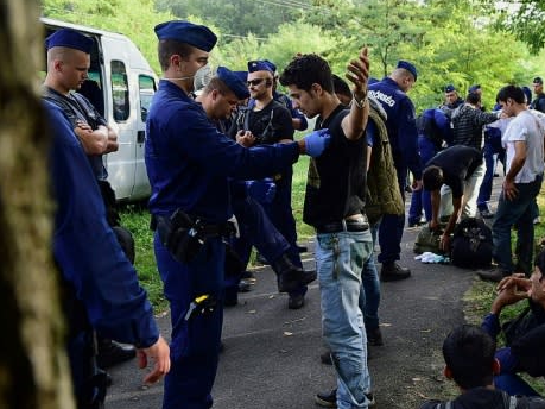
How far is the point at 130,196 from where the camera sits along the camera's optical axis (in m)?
10.8

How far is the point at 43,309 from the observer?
612 millimetres

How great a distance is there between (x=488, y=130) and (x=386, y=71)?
8340 mm

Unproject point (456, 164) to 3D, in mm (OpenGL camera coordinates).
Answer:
(1956, 421, -7310)

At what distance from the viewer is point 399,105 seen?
686 centimetres

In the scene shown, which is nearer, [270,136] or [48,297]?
[48,297]

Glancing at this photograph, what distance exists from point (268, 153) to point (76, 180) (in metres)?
1.52

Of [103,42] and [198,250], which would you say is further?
[103,42]

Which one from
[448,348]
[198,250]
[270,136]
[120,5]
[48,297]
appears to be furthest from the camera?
[120,5]

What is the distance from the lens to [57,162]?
2036 millimetres

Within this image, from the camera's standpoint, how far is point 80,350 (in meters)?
2.26

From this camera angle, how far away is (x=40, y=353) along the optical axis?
600 millimetres

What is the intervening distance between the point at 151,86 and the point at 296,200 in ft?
11.1

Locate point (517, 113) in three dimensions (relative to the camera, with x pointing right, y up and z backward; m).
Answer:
(2.55, 0.95, -7.19)

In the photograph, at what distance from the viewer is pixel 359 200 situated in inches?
151

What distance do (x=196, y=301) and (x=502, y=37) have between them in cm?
1764

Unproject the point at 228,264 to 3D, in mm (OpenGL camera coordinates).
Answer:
(-250, -343, -3931)

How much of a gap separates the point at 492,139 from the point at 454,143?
108 cm

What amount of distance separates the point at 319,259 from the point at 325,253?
0.19 feet

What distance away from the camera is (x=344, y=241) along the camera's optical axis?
3.73 m

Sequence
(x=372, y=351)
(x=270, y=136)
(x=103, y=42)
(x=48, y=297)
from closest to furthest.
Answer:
(x=48, y=297) → (x=372, y=351) → (x=270, y=136) → (x=103, y=42)

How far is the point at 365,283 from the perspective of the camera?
4.88 m

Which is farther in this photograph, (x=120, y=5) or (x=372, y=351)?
(x=120, y=5)
